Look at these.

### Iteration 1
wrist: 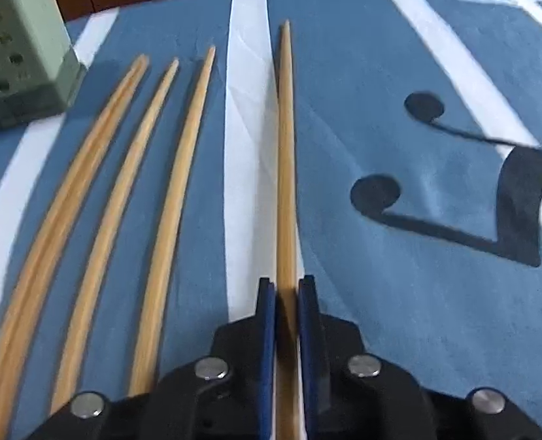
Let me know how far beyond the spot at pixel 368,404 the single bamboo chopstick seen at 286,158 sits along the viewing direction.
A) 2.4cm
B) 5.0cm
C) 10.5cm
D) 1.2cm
C)

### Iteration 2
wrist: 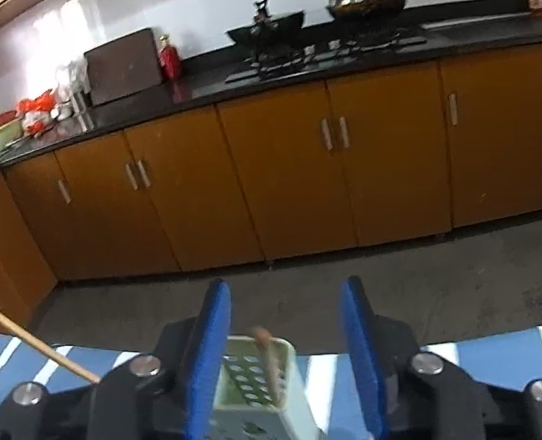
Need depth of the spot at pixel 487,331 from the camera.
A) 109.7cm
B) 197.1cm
A)
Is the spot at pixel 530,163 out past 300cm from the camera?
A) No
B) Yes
A)
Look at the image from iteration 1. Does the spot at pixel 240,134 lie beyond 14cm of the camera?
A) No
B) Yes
B)

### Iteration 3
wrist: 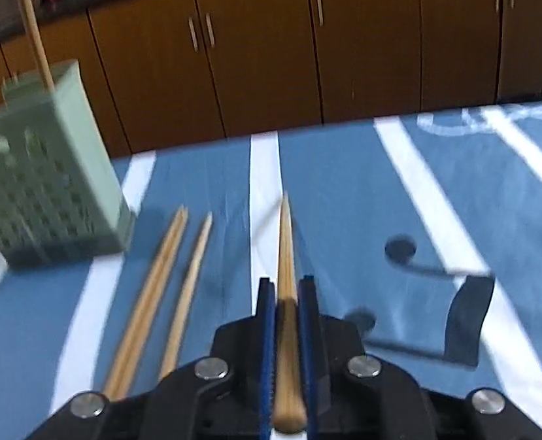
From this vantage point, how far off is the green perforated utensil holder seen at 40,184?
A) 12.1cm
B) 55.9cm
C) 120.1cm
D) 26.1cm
D)

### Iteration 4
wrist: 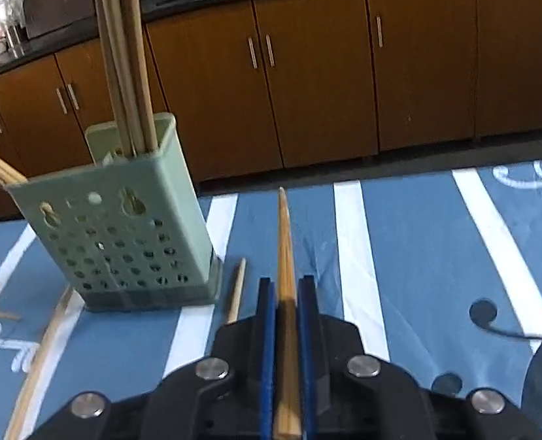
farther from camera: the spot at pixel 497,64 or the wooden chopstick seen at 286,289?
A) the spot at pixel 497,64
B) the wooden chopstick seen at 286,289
A)

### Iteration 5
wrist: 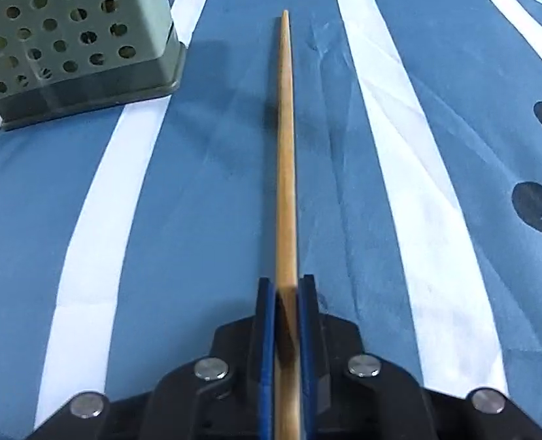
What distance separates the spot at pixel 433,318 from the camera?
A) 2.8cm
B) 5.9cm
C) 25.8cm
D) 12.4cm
D)
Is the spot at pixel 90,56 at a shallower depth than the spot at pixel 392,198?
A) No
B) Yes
A)
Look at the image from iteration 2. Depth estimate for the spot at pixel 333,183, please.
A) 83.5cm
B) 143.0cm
B)

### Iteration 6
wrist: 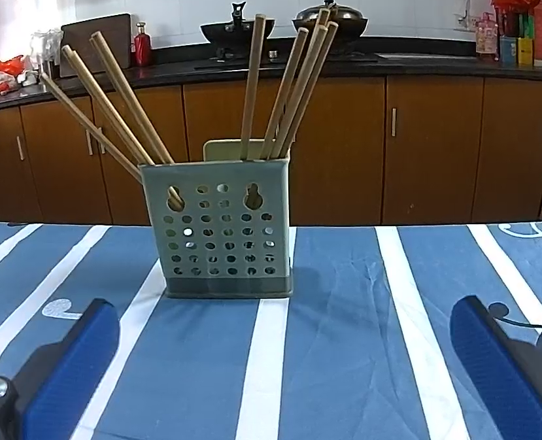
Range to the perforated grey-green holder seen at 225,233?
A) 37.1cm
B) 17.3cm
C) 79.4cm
A)
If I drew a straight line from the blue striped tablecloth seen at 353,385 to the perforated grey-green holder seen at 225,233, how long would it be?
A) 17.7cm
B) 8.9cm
A)
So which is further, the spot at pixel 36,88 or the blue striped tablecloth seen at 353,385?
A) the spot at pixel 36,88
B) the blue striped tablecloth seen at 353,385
A)
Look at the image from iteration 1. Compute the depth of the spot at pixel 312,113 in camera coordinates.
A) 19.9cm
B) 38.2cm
A)
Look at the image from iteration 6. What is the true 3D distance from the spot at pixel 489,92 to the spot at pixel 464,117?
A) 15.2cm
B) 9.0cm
A)
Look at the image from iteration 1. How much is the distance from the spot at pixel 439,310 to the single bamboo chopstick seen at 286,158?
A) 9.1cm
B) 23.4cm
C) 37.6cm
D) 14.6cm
A)
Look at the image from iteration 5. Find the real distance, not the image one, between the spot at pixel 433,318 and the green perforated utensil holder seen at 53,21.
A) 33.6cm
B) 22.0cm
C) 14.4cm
B)
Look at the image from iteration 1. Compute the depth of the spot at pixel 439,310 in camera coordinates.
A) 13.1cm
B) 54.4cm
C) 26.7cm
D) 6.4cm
A)
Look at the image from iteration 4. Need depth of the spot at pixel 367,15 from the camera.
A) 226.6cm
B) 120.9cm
B)
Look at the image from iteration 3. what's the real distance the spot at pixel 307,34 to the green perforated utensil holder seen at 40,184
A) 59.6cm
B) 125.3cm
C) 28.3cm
B)
